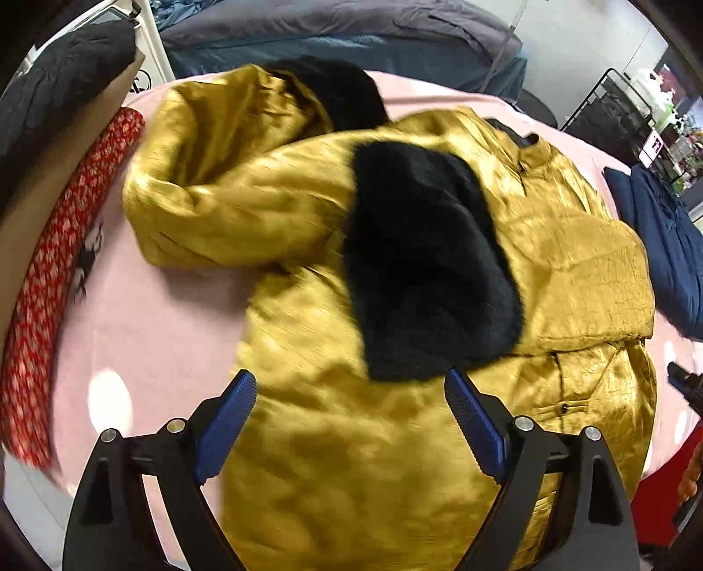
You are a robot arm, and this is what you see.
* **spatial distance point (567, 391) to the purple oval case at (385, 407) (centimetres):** purple oval case not visible
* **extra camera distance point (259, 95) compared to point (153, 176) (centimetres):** 4.5
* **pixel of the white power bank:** can't see any white power bank
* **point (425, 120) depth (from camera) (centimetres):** 22.2
